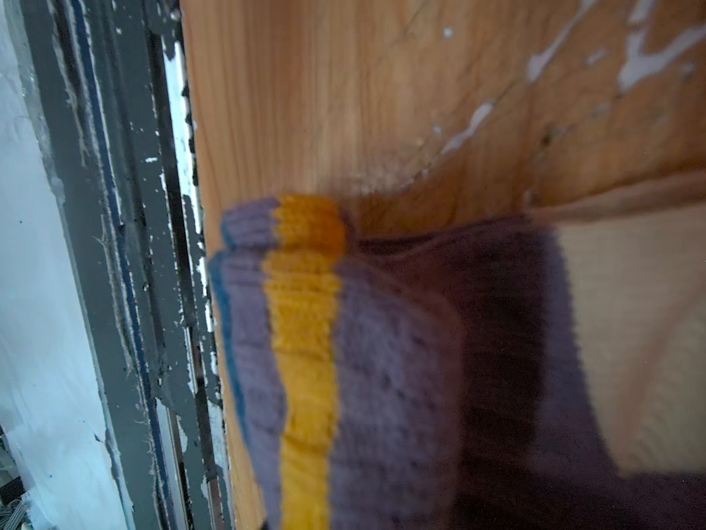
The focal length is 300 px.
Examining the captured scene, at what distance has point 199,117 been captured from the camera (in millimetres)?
99

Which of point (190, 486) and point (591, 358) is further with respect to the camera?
point (190, 486)

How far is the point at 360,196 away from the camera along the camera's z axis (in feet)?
0.265

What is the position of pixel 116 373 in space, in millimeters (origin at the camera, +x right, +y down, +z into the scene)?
(-148, 63, 176)

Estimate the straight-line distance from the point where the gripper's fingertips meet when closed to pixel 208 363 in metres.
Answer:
0.073

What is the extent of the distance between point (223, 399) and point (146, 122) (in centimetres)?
11.7

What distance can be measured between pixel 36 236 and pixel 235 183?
0.659ft

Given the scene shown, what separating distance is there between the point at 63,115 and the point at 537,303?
21.4 cm

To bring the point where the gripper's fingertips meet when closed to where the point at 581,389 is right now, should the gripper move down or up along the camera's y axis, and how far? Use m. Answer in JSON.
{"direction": "up", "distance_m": 0.022}

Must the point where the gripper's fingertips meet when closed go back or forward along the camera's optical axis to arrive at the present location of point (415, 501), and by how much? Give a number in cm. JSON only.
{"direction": "back", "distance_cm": 5.6}

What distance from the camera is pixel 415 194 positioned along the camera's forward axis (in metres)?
0.075

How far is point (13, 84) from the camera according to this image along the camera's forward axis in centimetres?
15.5

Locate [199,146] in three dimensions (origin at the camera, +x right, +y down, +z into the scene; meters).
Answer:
(-0.056, -0.040, 0.102)

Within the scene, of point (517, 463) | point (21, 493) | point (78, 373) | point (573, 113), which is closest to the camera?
point (573, 113)

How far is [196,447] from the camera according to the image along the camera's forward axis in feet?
0.519

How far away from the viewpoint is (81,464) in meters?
0.253

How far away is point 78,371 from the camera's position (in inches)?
8.14

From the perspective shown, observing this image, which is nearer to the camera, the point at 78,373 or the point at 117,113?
the point at 117,113

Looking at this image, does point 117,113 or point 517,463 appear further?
point 117,113

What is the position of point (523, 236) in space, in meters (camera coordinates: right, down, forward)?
(0.037, -0.006, 0.067)

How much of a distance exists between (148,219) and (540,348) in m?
0.155

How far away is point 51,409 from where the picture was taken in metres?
0.260

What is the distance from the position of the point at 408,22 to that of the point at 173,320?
14.7cm

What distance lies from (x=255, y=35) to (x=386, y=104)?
4.6cm

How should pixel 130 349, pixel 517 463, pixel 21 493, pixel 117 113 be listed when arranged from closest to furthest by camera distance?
1. pixel 517 463
2. pixel 117 113
3. pixel 130 349
4. pixel 21 493

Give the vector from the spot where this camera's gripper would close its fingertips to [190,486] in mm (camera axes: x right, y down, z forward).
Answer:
(-88, 74, 75)

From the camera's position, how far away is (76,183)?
147 millimetres
